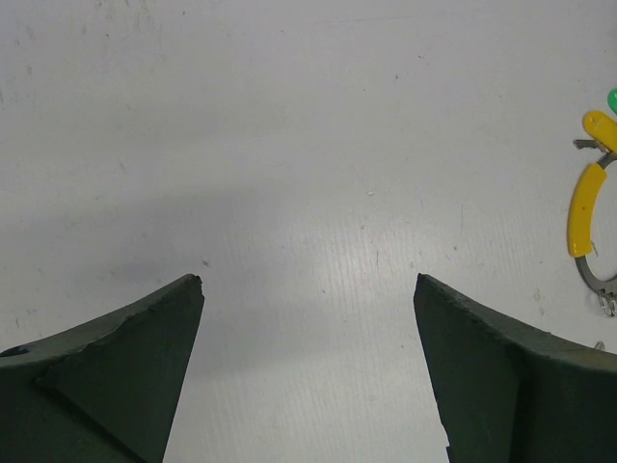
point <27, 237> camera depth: 261 mm
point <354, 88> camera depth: 296 mm
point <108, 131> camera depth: 271 mm
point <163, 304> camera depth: 109 mm
